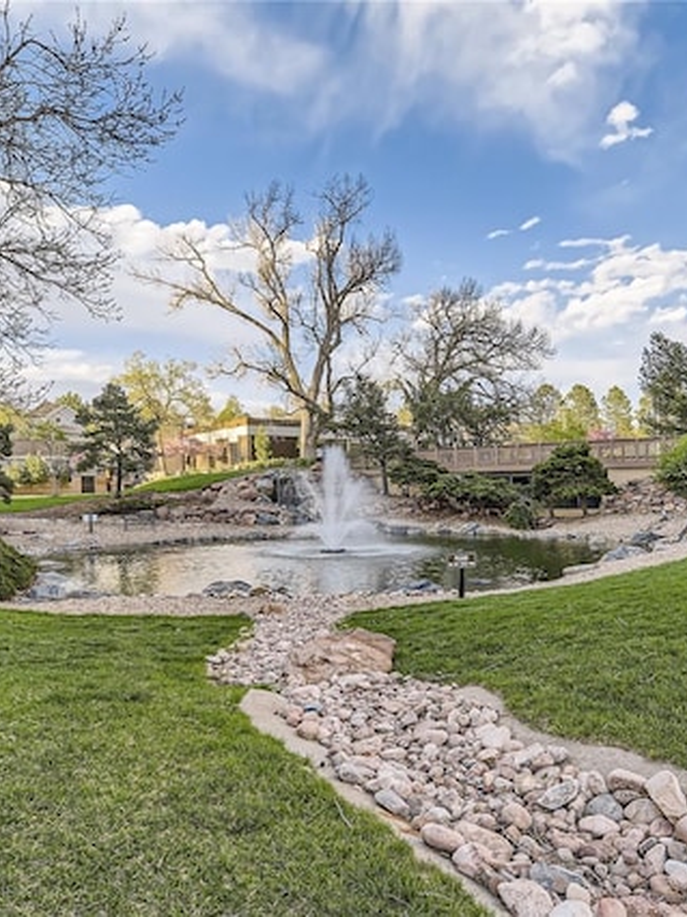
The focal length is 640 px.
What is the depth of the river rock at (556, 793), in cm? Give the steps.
Edge pixels: (537, 804), (580, 785)
True size ≈ 19.4 cm
Size in pixels = √((580 − 537)² + (804 − 785)²) = 47 px
Depth = focal length × true size ÷ size in pixels = 640 × 19.4 ÷ 47 = 264.2 cm
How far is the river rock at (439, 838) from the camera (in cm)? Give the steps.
Edge pixels: (421, 827), (460, 847)
True size ≈ 16.1 cm
Size in pixels = √((460 − 421)² + (847 − 827)²) = 44 px
Depth = focal length × true size ÷ size in pixels = 640 × 16.1 ÷ 44 = 234.2 cm
